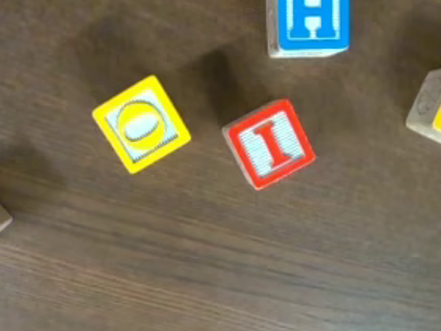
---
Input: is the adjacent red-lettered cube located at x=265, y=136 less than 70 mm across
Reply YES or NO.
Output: YES.
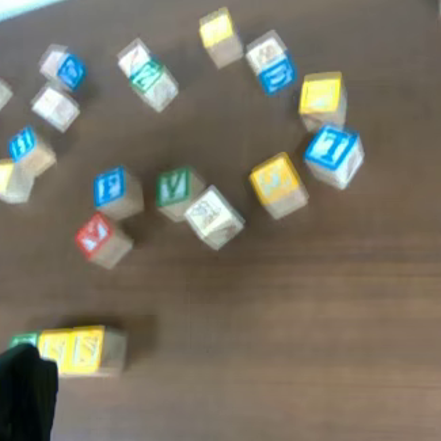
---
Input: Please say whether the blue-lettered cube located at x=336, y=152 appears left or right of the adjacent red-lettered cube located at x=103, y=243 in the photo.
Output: Right.
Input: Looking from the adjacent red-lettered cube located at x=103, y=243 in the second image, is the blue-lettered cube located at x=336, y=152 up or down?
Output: Up.
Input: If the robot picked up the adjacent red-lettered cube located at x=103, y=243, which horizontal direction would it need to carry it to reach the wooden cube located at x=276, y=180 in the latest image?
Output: Right.
